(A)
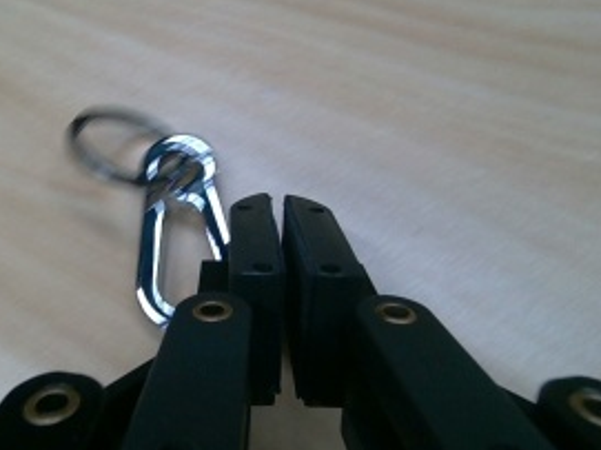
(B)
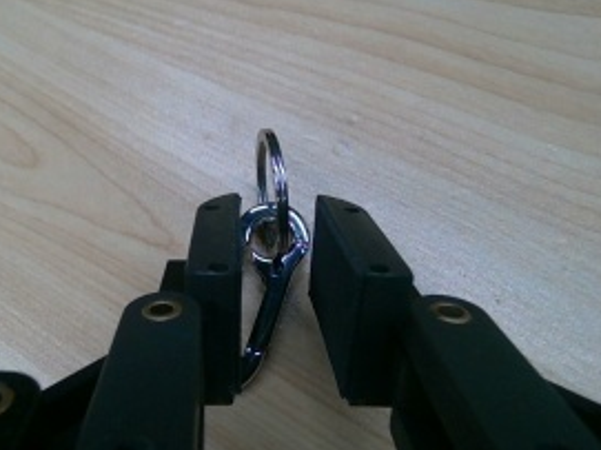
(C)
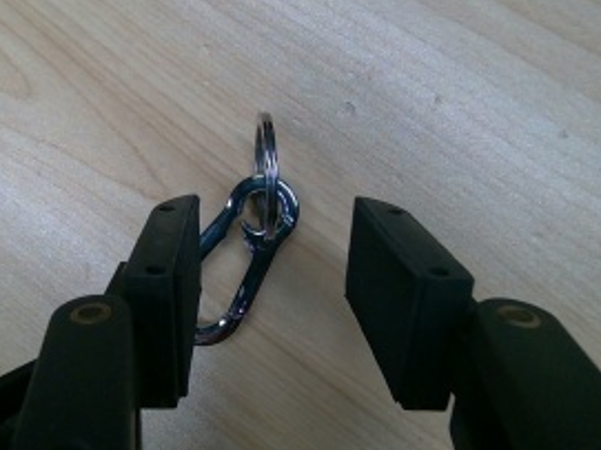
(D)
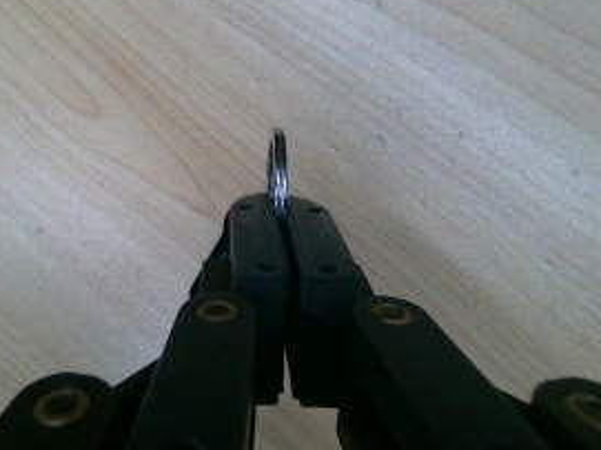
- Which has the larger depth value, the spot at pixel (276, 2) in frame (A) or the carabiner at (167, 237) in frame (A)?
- the spot at pixel (276, 2) in frame (A)
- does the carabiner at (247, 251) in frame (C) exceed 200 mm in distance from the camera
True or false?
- false
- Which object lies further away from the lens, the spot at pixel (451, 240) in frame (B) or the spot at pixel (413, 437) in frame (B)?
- the spot at pixel (451, 240) in frame (B)
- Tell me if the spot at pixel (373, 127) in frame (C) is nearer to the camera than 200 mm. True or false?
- true
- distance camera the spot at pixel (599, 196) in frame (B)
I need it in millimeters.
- roughly 132 mm
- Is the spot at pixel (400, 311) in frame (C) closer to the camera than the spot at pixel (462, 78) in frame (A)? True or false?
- true
